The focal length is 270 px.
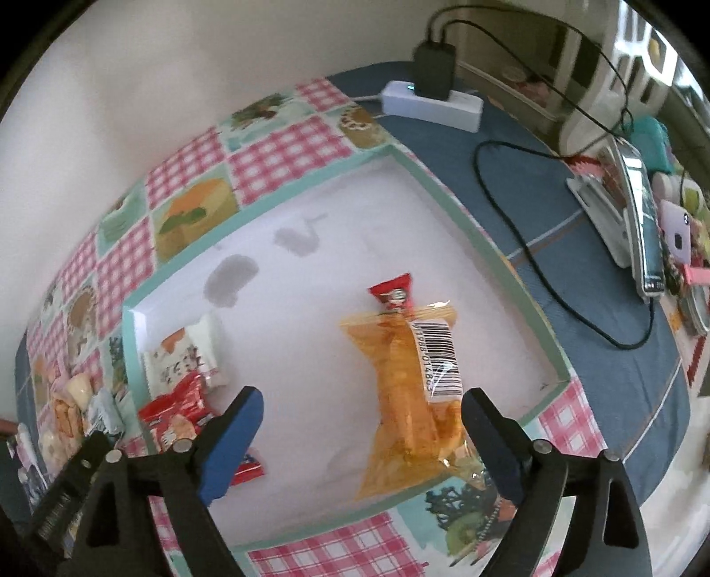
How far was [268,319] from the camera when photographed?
19.0 cm

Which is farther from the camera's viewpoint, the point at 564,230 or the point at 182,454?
the point at 564,230

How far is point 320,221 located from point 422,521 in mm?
234

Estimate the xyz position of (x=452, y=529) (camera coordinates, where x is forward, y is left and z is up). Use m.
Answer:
(0.133, -0.062, -0.145)

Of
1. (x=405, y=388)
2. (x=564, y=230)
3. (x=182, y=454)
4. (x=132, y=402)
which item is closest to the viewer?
(x=182, y=454)

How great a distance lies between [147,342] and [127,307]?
0.129 ft

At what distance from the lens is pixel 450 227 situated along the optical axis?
0.190 m

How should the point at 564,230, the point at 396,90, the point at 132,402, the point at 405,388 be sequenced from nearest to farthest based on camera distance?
the point at 405,388 < the point at 132,402 < the point at 564,230 < the point at 396,90

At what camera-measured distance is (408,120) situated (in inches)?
9.79

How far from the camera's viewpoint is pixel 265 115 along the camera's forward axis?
26.7cm

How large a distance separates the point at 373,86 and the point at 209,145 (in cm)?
23.2

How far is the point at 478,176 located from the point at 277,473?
29.1 cm

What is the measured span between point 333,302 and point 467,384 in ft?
0.344

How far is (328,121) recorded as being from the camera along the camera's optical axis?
0.835 ft

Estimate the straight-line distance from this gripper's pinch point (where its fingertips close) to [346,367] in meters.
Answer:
0.046

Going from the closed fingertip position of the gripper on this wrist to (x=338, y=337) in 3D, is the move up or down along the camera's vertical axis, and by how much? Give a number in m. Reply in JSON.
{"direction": "up", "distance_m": 0.020}

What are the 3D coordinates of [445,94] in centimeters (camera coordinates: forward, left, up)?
(20.8, -9.0, 22.9)

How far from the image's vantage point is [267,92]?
286 millimetres

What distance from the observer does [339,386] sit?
0.171 metres

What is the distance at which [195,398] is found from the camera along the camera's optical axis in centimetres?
14.5

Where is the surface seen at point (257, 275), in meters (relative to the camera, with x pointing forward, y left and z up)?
(0.202, 0.080, 0.029)

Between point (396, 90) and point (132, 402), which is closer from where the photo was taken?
point (132, 402)

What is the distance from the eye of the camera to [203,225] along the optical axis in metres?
0.231

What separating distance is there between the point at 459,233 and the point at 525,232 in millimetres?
67

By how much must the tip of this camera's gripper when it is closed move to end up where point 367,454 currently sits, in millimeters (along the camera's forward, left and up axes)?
(26, -3, -52)

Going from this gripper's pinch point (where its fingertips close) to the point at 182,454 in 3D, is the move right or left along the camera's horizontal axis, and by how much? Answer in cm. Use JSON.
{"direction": "left", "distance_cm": 5.4}

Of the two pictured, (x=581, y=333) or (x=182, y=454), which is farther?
(x=581, y=333)
